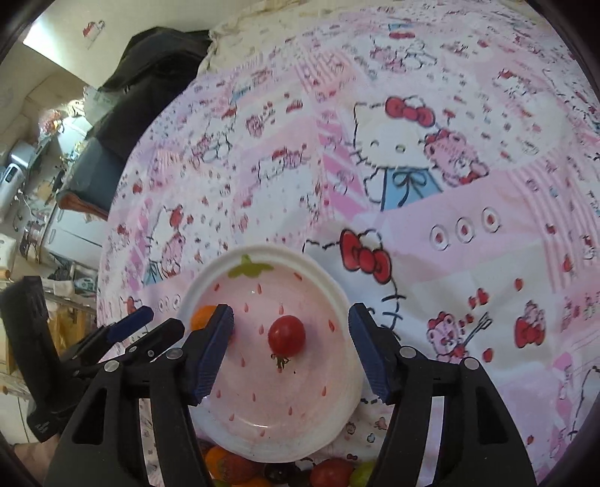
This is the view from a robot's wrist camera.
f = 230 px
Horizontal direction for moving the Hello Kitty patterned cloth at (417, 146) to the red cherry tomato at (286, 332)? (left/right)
left
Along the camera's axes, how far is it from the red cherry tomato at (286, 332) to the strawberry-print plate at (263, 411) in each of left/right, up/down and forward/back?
0.9 in to the left, then 3.4 in down, then 0.2 in forward
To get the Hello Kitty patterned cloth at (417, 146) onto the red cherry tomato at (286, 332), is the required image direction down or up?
down
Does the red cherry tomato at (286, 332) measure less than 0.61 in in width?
no
